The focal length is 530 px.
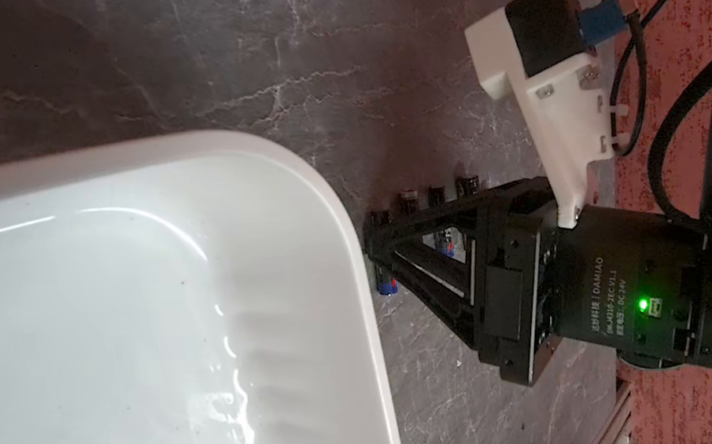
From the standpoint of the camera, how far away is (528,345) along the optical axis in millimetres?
193

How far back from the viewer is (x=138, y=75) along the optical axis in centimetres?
19.8

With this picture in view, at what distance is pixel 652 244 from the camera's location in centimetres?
18.7

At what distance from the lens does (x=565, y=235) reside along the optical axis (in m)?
0.204

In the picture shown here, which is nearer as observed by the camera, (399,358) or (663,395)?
(399,358)

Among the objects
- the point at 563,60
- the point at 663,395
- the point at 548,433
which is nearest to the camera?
the point at 563,60

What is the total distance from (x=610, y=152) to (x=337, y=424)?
151mm

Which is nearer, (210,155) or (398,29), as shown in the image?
(210,155)

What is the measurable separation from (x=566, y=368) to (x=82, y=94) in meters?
0.464

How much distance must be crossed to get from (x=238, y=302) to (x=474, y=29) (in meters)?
0.140

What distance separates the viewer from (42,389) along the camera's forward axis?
17.8 cm

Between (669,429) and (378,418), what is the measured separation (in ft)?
2.195

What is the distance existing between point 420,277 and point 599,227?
0.293ft

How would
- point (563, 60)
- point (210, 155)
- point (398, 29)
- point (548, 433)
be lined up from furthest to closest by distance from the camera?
point (548, 433)
point (398, 29)
point (563, 60)
point (210, 155)

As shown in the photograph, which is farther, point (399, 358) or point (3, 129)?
point (399, 358)

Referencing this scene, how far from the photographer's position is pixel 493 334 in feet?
0.664

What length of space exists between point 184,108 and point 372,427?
0.127 metres

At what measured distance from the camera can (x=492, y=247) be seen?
0.210 metres

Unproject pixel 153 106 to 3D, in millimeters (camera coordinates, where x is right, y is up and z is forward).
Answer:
(-65, 37, 202)

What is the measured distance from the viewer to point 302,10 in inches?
9.74

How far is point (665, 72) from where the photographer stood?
616 millimetres

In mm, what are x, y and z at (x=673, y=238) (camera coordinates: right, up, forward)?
(124, -6, 185)

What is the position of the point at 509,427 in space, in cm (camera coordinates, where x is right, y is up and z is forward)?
(12.5, -15.6, 41.0)
